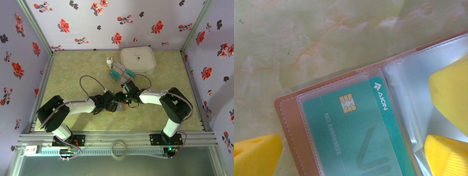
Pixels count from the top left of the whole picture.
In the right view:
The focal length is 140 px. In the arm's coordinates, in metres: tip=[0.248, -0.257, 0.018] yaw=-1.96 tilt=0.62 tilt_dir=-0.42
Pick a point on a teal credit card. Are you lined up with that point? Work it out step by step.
Teal credit card: pixel (354, 128)
Where the gripper would land if lowered vertically: (352, 132)
Gap right in the image ≈ 0.001 m
Gap up in the image ≈ 0.003 m
Image right, in the arm's axes = (cos(yaw), sin(yaw)) = (cos(-1.96), sin(-1.96)) = (-0.379, -0.925)
Image up, in the arm's axes = (-sin(yaw), cos(yaw)) = (0.925, -0.379)
Move = gap right × image right + gap up × image up = 0.001 × (-0.379, -0.925) + 0.003 × (0.925, -0.379) = (0.002, -0.002) m
Target = tip + move = (0.248, -0.257) + (0.002, -0.002) = (0.250, -0.259) m
Distance to move = √(0.002² + (-0.002)²) = 0.003 m
Lined up (within 0.02 m)? 0.003 < 0.02, so yes
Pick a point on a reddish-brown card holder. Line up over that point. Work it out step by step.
Reddish-brown card holder: pixel (289, 121)
Where the gripper would land if lowered vertically: (352, 132)
Gap right in the image ≈ -0.045 m
Gap up in the image ≈ 0.006 m
Image right, in the arm's axes = (cos(yaw), sin(yaw)) = (cos(-1.96), sin(-1.96)) = (-0.379, -0.925)
Image up, in the arm's axes = (-sin(yaw), cos(yaw)) = (0.925, -0.379)
Move = gap right × image right + gap up × image up = -0.045 × (-0.379, -0.925) + 0.006 × (0.925, -0.379) = (0.023, 0.039) m
Target = tip + move = (0.248, -0.257) + (0.023, 0.039) = (0.271, -0.218) m
Distance to move = √(0.023² + 0.039²) = 0.045 m
Lined up before the move (within 0.02 m)? 0.045 ≥ 0.02, so no
